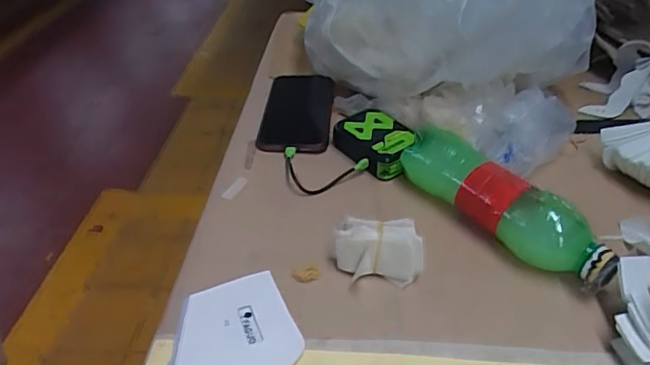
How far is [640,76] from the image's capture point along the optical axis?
59.1 centimetres

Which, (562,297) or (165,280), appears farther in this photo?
(165,280)

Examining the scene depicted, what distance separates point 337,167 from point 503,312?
204mm

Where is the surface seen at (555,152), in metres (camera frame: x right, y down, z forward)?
(0.239, -0.031, 0.529)

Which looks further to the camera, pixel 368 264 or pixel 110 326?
pixel 110 326

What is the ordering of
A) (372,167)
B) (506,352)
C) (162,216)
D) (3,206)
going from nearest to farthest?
(506,352) < (372,167) < (162,216) < (3,206)

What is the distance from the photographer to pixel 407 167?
492 mm

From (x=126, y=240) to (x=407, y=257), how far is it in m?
1.184

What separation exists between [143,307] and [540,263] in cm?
103.3

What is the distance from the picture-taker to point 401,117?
572 mm

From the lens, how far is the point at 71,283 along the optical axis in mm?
1313

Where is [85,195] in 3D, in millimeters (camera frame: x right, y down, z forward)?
(-837, 46, 1761)

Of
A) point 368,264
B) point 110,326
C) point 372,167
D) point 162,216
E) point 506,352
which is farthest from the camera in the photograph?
point 162,216

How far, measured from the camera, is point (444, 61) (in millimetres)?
517

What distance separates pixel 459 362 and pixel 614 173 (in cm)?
28.1

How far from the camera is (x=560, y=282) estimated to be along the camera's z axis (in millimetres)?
404

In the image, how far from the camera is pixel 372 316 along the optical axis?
386mm

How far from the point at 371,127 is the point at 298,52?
0.248 meters

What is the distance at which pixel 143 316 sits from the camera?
1.200m

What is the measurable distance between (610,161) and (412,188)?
19.3cm

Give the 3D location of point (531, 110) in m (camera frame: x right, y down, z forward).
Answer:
(0.200, -0.070, 0.494)

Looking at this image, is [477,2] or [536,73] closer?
[477,2]

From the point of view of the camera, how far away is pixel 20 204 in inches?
68.54
